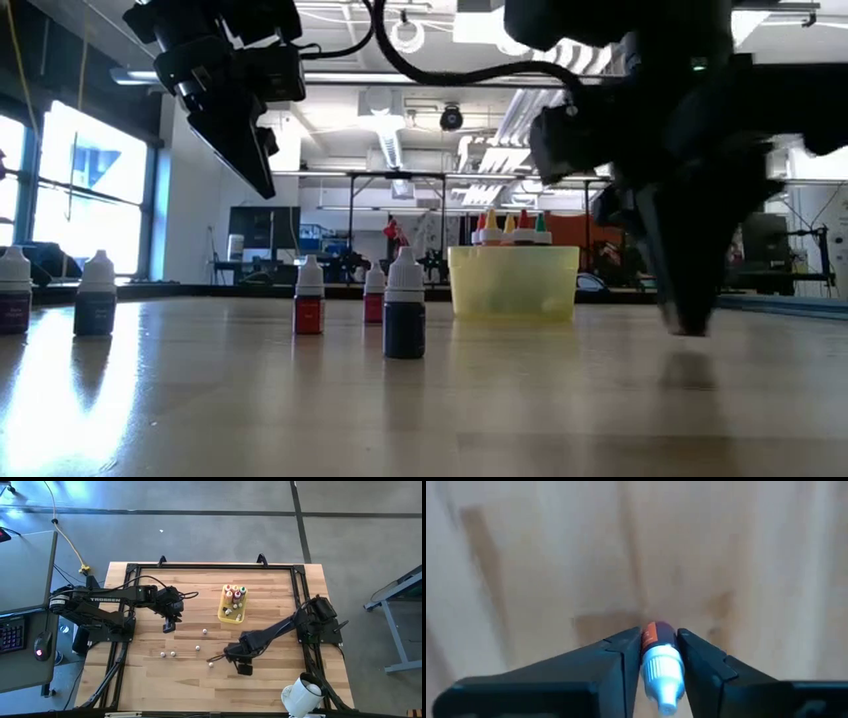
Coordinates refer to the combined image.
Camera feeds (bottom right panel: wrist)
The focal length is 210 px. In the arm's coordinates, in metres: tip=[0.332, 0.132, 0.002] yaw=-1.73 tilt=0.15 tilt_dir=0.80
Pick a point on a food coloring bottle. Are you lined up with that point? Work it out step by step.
Food coloring bottle: pixel (658, 664)
Where the gripper would land: (661, 636)
Error right in the picture ≈ 0.000 m
Error up in the picture ≈ 0.003 m
Picture right, in the arm's axes = (cos(yaw), sin(yaw)) = (cos(-1.73), sin(-1.73)) = (-0.159, -0.987)
Picture up, in the arm's axes = (-sin(yaw), cos(yaw)) = (0.987, -0.159)
Move = error right * picture right + error up * picture up = 0.000 * (-0.159, -0.987) + 0.003 * (0.987, -0.159) = (0.003, 0.000) m
Target = tip + move = (0.332, 0.132) + (0.003, 0.000) = (0.335, 0.132) m
Length of the move = sqrt(0.003^2 + 0.000^2) = 0.003 m
Lined up (within 0.02 m)? 0.003 < 0.02, so yes
